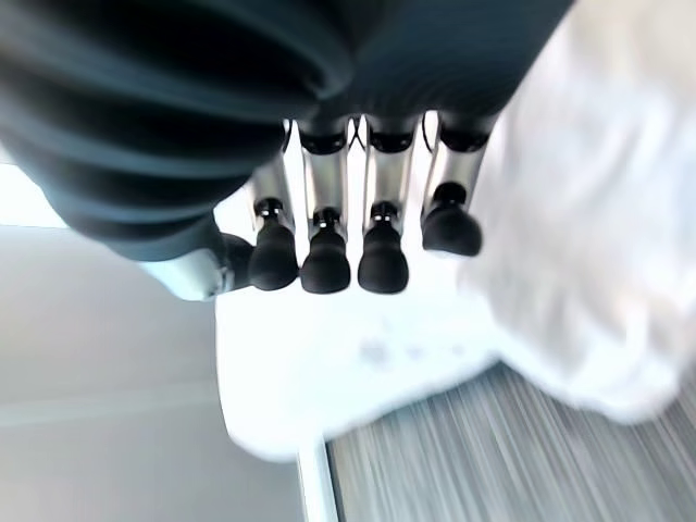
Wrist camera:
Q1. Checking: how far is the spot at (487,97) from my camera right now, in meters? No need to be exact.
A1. approximately 0.07 meters

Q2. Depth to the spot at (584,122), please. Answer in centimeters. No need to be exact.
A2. approximately 20 centimeters

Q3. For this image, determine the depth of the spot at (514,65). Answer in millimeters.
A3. approximately 62 millimeters

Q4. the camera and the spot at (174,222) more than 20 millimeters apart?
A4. yep

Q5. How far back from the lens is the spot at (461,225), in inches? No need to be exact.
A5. approximately 4 inches

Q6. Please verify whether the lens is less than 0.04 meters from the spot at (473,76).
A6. nope

